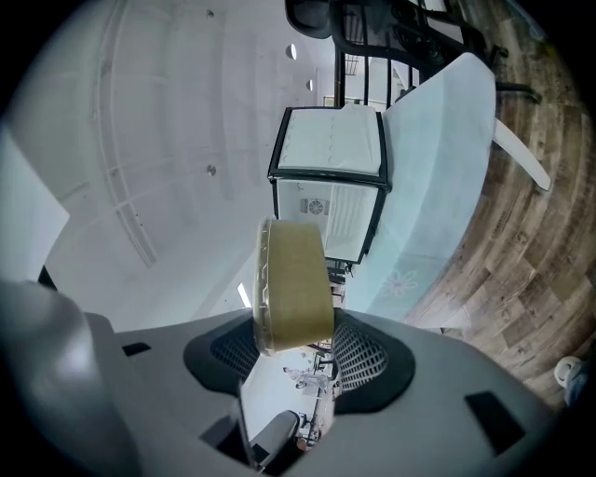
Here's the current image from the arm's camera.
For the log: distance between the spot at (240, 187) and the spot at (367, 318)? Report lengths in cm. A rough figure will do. 364 cm
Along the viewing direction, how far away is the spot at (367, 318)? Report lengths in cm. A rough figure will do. 8 cm
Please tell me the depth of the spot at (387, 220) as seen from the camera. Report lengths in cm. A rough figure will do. 48 cm
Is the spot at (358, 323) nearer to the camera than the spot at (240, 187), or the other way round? The spot at (358, 323)
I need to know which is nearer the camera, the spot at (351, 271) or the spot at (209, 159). The spot at (351, 271)
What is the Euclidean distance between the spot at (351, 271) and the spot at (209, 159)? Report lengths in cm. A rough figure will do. 300 cm
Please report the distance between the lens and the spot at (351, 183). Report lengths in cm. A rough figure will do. 48 cm
